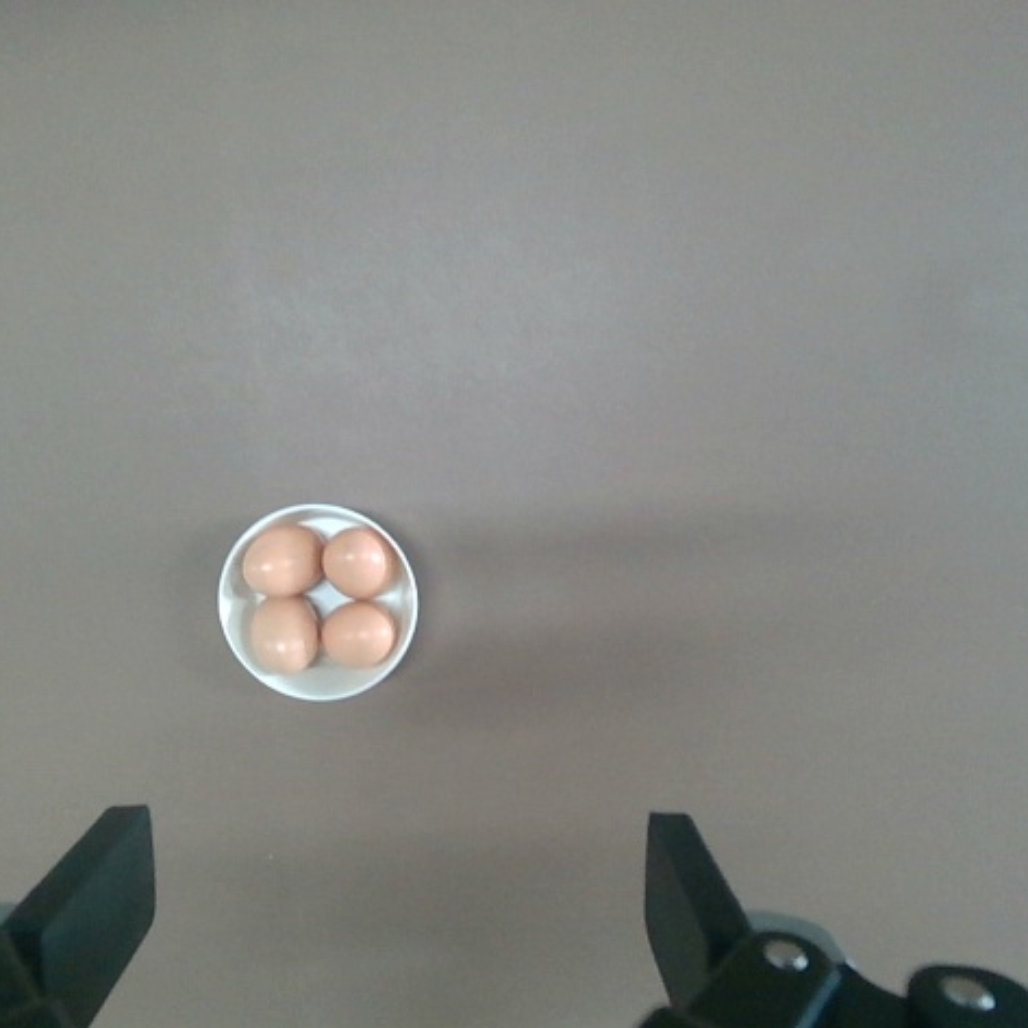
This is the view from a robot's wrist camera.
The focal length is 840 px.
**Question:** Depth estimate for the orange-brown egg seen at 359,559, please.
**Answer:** Depth: 49.3 centimeters.

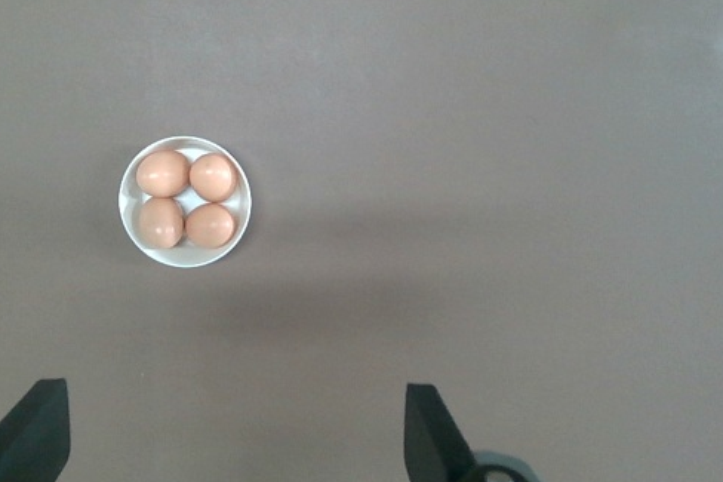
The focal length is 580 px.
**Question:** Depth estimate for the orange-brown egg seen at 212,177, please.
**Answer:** Depth: 50.9 centimeters.

